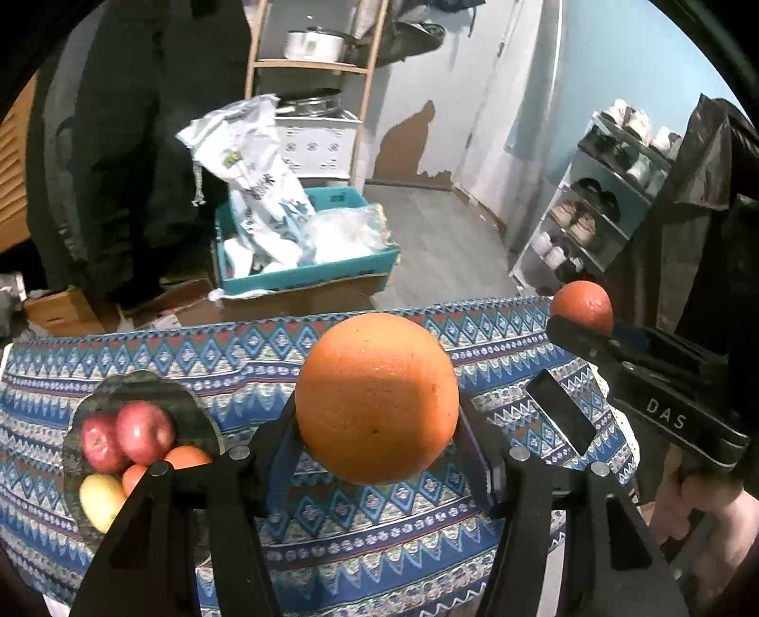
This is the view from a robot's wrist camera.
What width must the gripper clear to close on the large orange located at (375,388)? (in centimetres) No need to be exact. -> Something like 5 centimetres.
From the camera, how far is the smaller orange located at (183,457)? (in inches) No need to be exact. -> Maybe 8 inches.
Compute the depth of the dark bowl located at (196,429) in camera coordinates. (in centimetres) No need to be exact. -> Approximately 26 centimetres.
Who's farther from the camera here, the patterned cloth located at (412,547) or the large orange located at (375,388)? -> The patterned cloth is further.
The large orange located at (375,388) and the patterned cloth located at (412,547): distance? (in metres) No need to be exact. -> approx 0.28 metres
